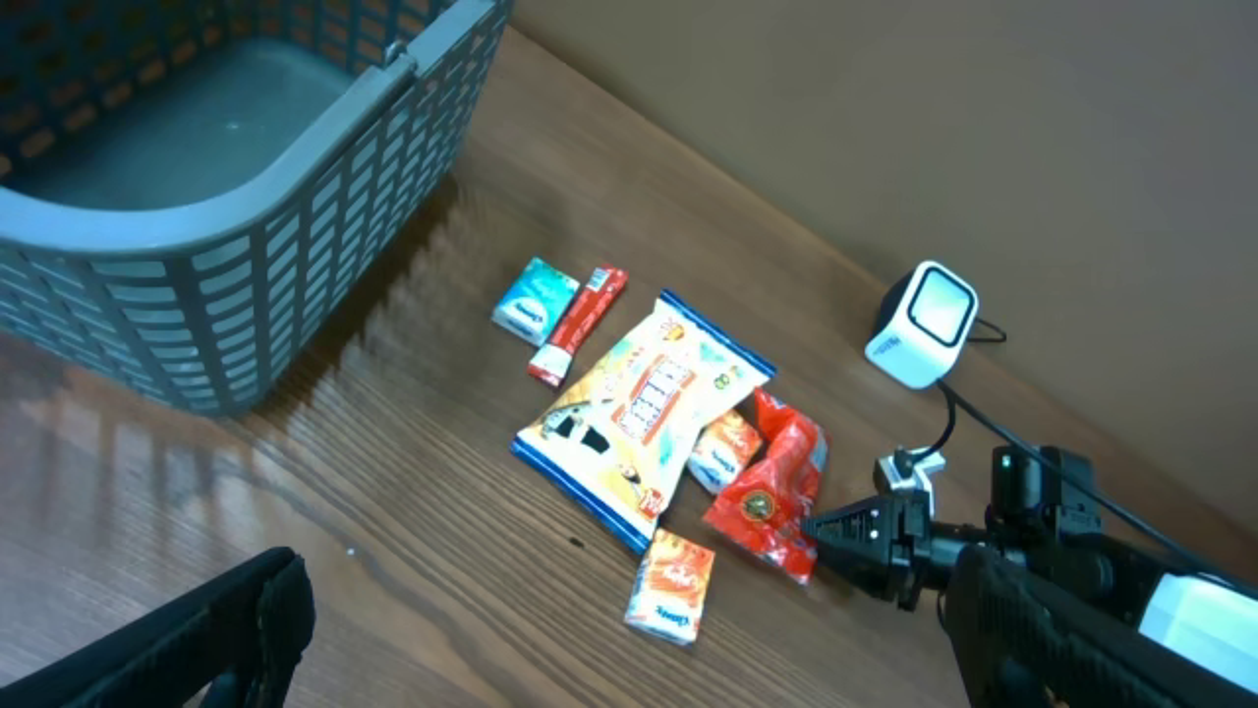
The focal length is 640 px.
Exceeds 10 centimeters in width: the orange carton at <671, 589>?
no
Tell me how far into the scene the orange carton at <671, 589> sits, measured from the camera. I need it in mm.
493 millimeters
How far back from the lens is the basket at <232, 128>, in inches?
21.6 inches
